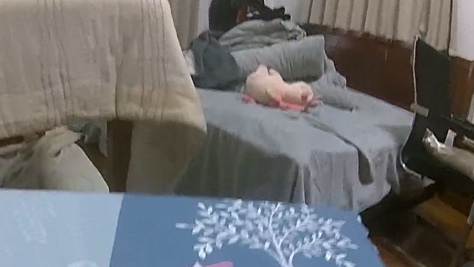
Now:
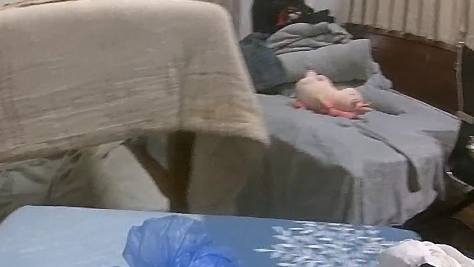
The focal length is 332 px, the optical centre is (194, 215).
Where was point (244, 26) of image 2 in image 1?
[201, 24]
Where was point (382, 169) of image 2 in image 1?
[330, 159]
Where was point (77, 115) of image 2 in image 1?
[14, 102]
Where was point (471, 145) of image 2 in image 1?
[426, 138]
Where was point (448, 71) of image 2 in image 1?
[406, 68]
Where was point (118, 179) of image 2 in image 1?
[68, 176]
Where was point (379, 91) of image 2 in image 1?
[332, 87]
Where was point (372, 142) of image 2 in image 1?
[322, 134]
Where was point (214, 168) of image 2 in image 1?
[152, 156]
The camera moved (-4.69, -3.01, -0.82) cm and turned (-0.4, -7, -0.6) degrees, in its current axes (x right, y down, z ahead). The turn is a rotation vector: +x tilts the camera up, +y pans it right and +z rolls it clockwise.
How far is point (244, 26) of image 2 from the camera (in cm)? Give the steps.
Match in image 1: (201, 24)
Lens distortion: too large to triangulate
Estimated depth ≈ 262.9 cm
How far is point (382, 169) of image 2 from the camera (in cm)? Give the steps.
Match in image 1: (330, 159)
Lens distortion: too large to triangulate
Estimated depth ≈ 85.4 cm
